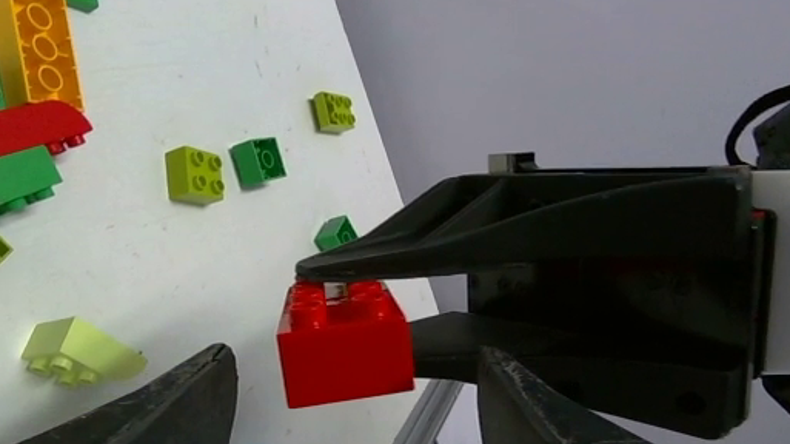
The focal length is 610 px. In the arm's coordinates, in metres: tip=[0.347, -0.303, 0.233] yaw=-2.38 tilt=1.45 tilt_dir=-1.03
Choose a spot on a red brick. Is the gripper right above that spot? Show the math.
Red brick: at (342, 347)
Going straight down, the gripper lands at: (354, 358)
Gap right in the image ≈ -0.004 m
Gap up in the image ≈ 0.001 m
Image right, in the arm's axes = (cos(yaw), sin(yaw)) = (cos(-2.38), sin(-2.38)) = (-0.724, -0.690)
Image up, in the arm's axes = (-sin(yaw), cos(yaw)) = (0.690, -0.724)
Move = gap right * image right + gap up * image up = -0.004 * (-0.724, -0.690) + 0.001 * (0.690, -0.724) = (0.004, 0.002) m
Goal = tip + move = (0.347, -0.303) + (0.004, 0.002) = (0.351, -0.301) m
Distance to move = sqrt(0.004^2 + 0.002^2) = 0.004 m
Lined up (within 0.02 m)? 0.004 < 0.02, so yes
